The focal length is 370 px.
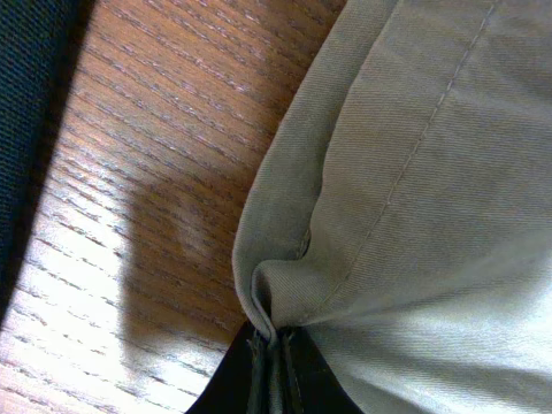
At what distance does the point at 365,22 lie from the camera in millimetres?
84

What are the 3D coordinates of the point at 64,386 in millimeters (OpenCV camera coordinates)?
(-54, 46, 94)

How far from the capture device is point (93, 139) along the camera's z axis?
8.2 centimetres

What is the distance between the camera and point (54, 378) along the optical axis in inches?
3.66

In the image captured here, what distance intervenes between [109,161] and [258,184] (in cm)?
3.4

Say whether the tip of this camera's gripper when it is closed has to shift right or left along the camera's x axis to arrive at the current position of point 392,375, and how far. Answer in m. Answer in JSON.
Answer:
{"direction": "right", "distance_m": 0.033}

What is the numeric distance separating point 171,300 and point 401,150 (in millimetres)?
67

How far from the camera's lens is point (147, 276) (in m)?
0.090

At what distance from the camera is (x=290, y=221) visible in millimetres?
91

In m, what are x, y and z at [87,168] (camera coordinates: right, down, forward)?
(-0.042, -0.009, 0.084)

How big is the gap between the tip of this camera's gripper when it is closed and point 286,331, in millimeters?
12

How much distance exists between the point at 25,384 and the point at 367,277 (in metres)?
0.090

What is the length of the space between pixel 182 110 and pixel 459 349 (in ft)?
0.317

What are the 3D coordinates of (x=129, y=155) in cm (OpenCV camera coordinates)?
(-3.3, -1.2, 8.4)

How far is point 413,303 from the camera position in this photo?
0.317ft

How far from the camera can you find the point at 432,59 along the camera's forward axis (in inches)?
3.40

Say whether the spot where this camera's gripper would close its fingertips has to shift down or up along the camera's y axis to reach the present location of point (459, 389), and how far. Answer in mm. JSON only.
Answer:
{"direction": "down", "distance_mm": 19}

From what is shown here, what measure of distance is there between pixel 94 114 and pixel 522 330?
0.125m

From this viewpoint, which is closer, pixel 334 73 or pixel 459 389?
pixel 334 73

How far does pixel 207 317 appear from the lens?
9.5 centimetres

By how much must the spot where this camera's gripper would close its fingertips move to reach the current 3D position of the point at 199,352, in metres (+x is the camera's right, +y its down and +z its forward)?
(-0.018, 0.004, 0.001)

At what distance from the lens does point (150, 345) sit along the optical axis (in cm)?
9.4

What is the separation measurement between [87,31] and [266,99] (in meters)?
0.040

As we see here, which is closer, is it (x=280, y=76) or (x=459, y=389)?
(x=280, y=76)
